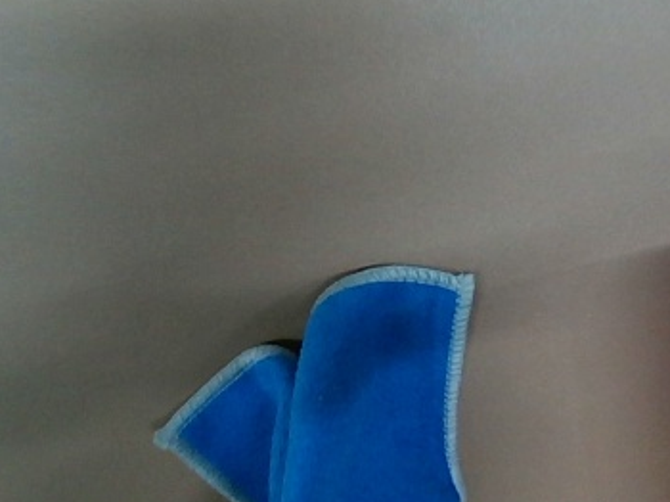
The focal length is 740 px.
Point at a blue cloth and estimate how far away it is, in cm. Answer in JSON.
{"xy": [328, 441], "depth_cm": 27.1}
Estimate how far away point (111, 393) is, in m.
0.292
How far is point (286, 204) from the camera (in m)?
0.271
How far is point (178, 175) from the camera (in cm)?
26.4
